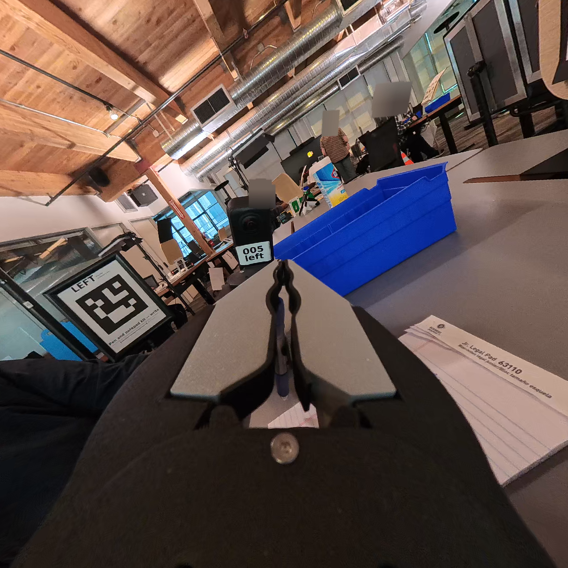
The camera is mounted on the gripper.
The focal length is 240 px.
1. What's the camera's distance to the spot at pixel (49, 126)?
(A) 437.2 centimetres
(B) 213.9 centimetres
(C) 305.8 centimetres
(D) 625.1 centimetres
(C) 305.8 centimetres
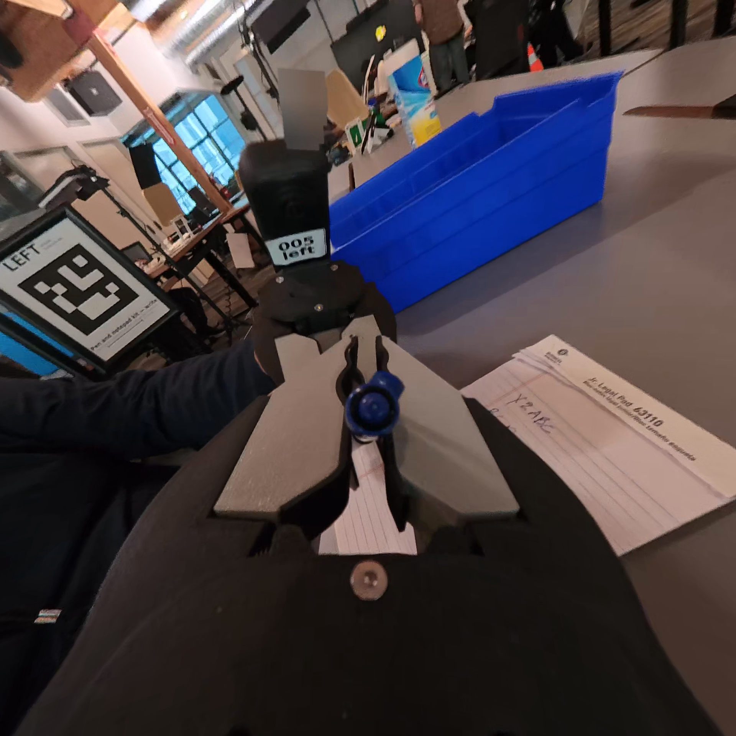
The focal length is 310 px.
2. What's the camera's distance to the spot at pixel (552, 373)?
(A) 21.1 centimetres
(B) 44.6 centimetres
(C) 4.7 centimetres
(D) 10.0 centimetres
(A) 21.1 centimetres
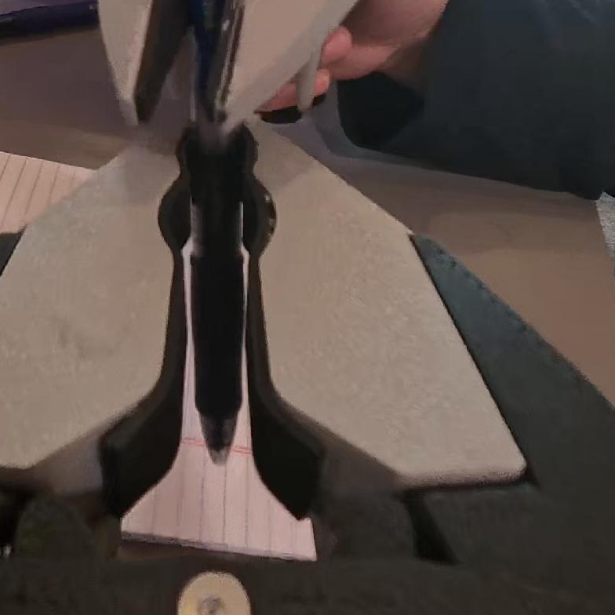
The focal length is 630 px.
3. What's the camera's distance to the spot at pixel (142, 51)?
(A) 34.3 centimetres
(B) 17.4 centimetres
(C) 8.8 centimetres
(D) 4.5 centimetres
(C) 8.8 centimetres
